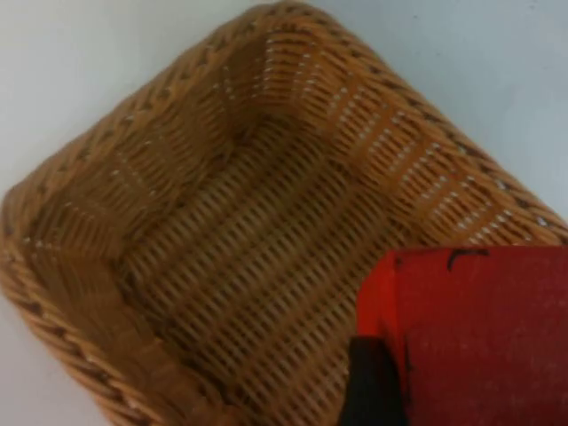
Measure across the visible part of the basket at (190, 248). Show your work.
Actual size ≈ 19.8 cm
Opposite edges: (77, 380), (428, 105)
Size in the image = sqrt((428 - 77)^2 + (380 - 105)^2) = 446 px
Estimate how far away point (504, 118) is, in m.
0.341
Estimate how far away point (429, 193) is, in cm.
28.2
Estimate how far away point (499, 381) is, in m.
0.099
